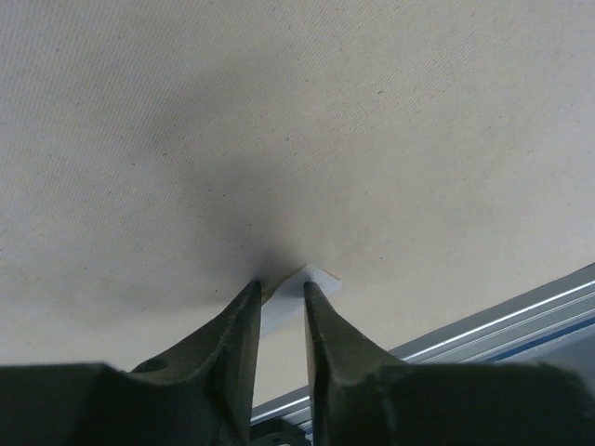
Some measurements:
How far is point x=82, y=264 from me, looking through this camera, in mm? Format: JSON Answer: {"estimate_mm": 117}
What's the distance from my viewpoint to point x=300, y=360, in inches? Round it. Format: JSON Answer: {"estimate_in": 8}
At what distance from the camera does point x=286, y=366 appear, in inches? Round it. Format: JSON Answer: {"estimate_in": 8}
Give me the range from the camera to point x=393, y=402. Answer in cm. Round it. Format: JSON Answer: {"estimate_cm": 3}
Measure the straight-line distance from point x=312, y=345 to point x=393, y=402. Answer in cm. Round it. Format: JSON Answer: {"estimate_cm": 5}
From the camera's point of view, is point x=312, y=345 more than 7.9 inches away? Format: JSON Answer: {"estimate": false}
